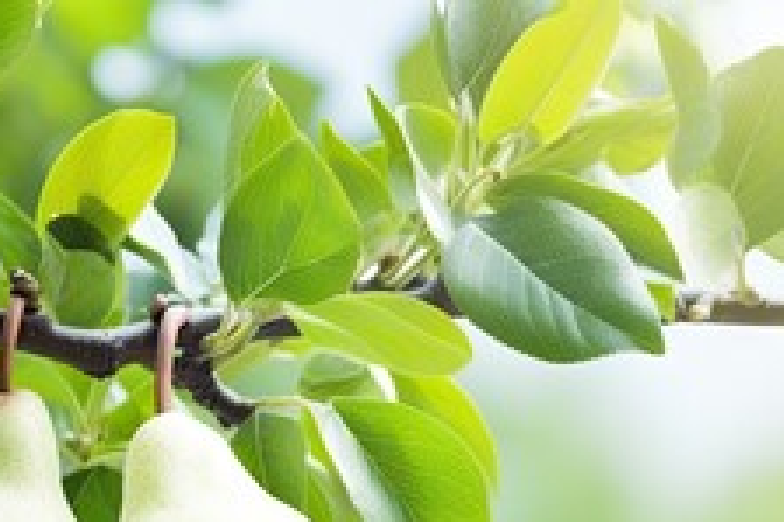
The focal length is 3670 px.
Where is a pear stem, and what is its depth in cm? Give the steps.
Pixel: (12, 327)
Endpoints: (1, 390), (26, 275)
Size in the image = √((26 − 1)² + (390 − 275)²) = 118 px
Real size ≈ 3.5 cm
Depth = focal length × real size ÷ size in the image = 3670 × 3.5 ÷ 118 = 108.9 cm
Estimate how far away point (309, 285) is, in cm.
106.1
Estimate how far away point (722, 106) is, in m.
1.04
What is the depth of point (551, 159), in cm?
111.6
